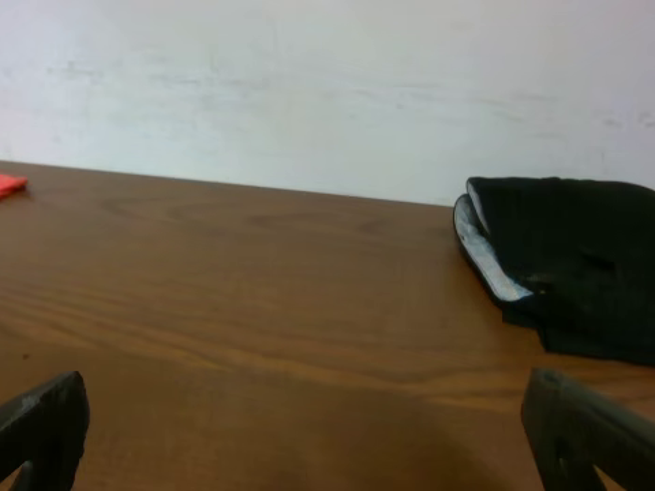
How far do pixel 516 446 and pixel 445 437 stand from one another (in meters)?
0.04

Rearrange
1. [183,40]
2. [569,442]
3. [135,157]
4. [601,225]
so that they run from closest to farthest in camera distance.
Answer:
[569,442] → [601,225] → [183,40] → [135,157]

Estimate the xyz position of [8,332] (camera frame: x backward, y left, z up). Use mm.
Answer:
(-339, 256, -70)

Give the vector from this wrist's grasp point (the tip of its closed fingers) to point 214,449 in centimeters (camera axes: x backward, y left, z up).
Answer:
(-17.4, 6.4, -9.1)

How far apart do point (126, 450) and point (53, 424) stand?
213mm

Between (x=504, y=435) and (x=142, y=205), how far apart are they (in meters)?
0.47

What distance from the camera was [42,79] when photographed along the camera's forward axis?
0.59 m

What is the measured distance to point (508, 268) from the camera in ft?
1.38

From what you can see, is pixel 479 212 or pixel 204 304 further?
pixel 479 212

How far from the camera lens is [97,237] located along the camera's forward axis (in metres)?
0.47

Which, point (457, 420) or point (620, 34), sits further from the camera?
point (620, 34)

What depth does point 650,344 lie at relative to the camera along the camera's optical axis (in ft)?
1.21

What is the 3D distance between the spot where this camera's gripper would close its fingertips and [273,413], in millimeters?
218

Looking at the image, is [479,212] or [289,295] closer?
[289,295]

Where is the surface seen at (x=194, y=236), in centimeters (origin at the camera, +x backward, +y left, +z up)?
(-49.4, 15.1, 1.0)

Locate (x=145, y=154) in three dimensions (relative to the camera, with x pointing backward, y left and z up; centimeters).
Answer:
(-62.9, 26.6, 13.2)

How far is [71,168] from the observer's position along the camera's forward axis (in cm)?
64.3

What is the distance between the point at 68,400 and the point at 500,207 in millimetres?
460

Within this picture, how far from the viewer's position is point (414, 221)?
565mm

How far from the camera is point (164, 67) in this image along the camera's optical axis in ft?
1.86

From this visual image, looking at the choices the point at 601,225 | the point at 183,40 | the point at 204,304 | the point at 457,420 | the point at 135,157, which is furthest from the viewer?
the point at 135,157

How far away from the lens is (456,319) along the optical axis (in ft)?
1.31

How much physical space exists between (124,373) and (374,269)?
25.5 centimetres

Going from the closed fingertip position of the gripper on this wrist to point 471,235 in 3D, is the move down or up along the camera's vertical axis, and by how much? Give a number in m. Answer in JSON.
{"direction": "up", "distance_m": 0.046}

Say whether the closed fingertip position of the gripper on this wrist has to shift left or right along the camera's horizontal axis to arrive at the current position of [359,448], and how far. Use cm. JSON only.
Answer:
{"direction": "right", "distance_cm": 2.6}

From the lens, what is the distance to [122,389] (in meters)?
0.30

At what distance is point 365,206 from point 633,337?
32.6cm
